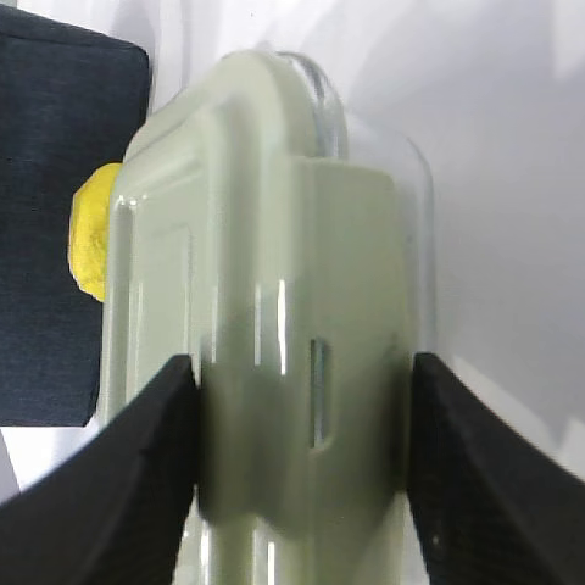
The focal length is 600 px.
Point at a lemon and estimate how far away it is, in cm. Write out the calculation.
Pixel: (93, 233)
Edges: (83, 291), (98, 168)
Size in the image = √((98 - 83)² + (291 - 168)²) = 124 px
Physical size ≈ 5.9 cm
Depth = focal length × physical size / size in the image = 600 × 5.9 / 124 = 28.5 cm
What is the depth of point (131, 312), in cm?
18.1
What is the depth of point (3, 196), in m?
0.308
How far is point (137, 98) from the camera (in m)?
0.335
